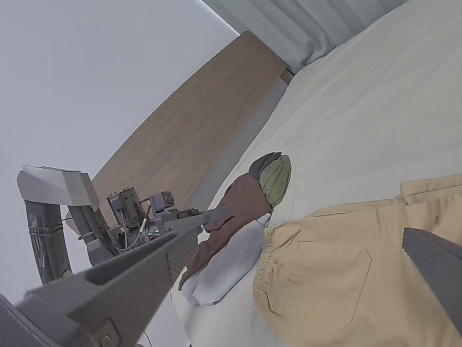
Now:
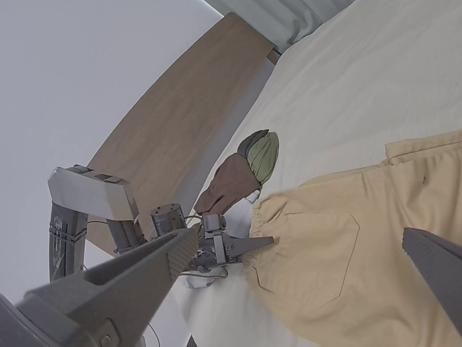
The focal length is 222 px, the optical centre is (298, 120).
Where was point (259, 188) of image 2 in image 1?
[270, 211]
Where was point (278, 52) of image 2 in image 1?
[291, 72]
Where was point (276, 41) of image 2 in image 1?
[290, 61]
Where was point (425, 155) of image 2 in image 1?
[438, 195]
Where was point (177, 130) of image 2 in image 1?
[189, 145]
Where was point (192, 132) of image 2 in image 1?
[202, 148]
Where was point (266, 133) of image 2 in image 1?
[279, 156]
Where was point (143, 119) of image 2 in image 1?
[156, 132]
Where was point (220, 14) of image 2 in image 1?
[236, 32]
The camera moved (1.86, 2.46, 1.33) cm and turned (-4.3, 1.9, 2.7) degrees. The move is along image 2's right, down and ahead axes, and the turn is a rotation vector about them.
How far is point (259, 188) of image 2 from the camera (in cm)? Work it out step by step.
Match in image 1: (270, 211)
Lens distortion: small
Without the rotation = (270, 211) rotated by (4.3, -1.9, -2.7) degrees = (267, 194)
Parallax in x = 267 - 259 = 8 px, too small to triangulate
Depth: about 55.7 cm
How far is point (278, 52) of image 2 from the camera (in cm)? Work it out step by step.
Match in image 1: (291, 72)
Lens distortion: small
Without the rotation = (291, 72) rotated by (4.3, -1.9, -2.7) degrees = (281, 55)
Parallax in x = 281 - 278 = 3 px, too small to triangulate
Depth: about 151.7 cm
